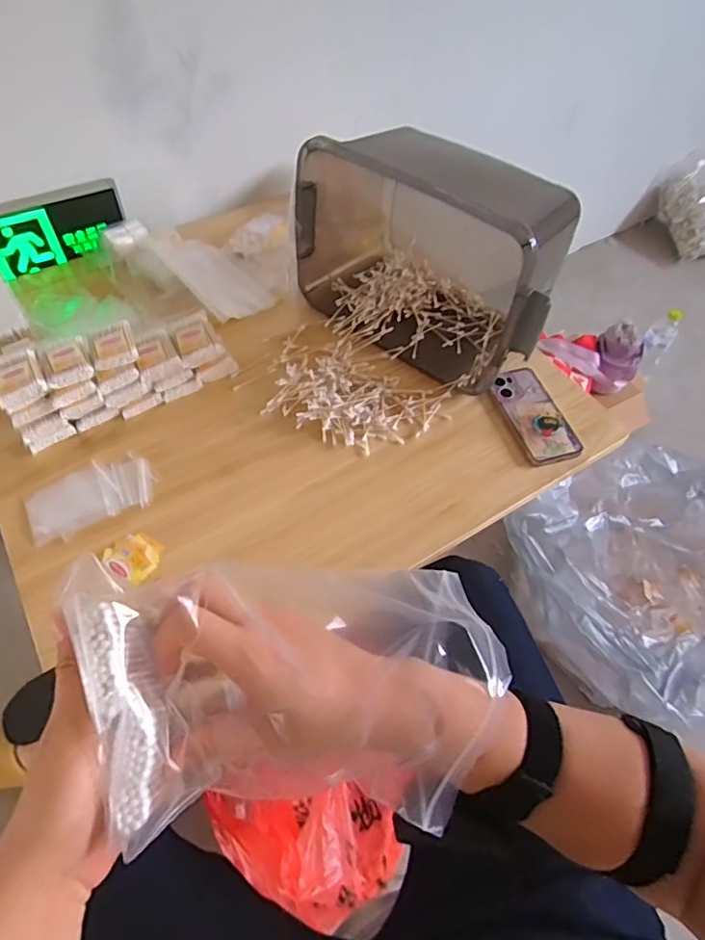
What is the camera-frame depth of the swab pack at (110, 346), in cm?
73.7
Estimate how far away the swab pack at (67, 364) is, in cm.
71.5
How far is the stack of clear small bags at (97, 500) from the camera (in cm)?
69.1
